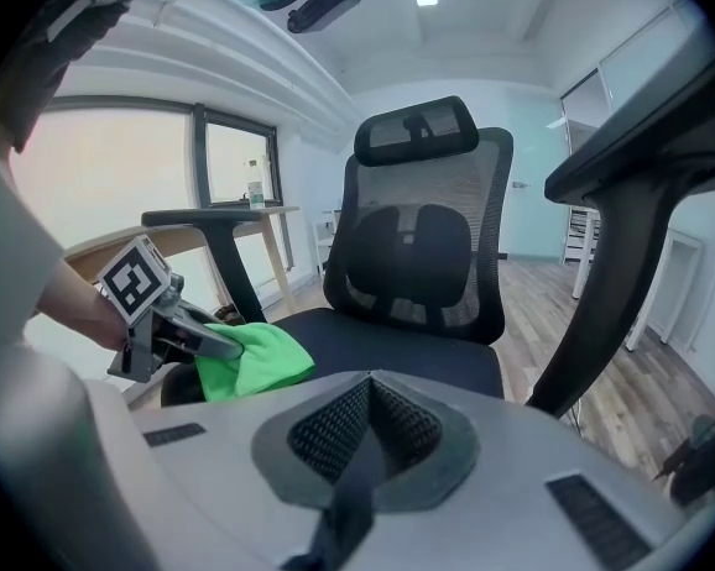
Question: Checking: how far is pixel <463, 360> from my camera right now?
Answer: 28.6 cm, roughly.

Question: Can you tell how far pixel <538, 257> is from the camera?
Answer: Pixel <538, 257> sits about 202.1 cm away.

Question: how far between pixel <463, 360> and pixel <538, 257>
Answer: Looks like 303.2 cm.

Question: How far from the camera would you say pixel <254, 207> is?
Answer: Roughly 74.3 cm.

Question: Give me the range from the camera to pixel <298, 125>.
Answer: Roughly 174.6 cm from the viewpoint.

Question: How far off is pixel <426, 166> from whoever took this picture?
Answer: 44.6 cm, roughly.

